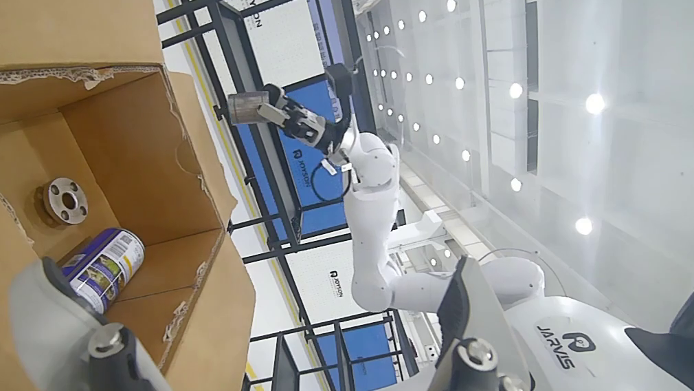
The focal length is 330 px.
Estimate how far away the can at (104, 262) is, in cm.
36.5
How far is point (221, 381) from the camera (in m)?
0.34
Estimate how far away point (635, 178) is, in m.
3.59
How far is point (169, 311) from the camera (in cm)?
33.4
